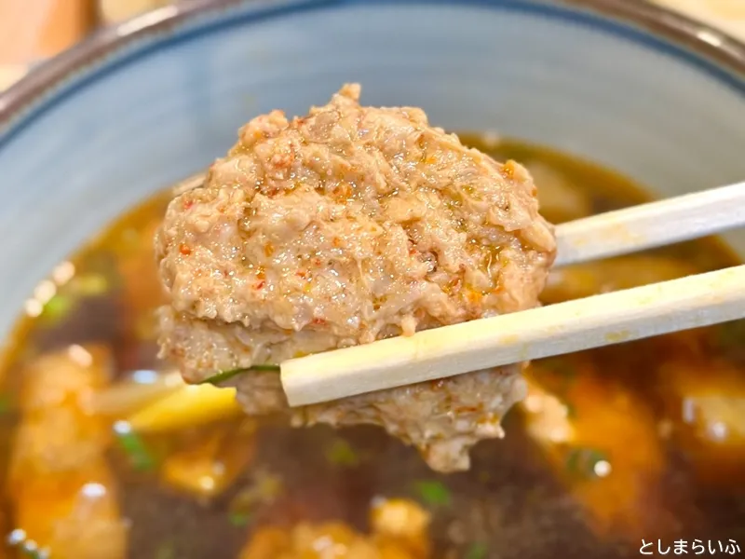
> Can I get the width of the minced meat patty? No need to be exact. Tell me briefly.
The minced meat patty has a width of 0.04 meters.
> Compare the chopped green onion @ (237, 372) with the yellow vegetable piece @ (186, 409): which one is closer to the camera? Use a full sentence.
Weighing the chopped green onion @ (237, 372) against the yellow vegetable piece @ (186, 409) for camera distance, the nearer is the chopped green onion.
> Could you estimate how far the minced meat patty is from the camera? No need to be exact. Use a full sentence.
Measured from the camera, the minced meat patty is 0.13 meters away.
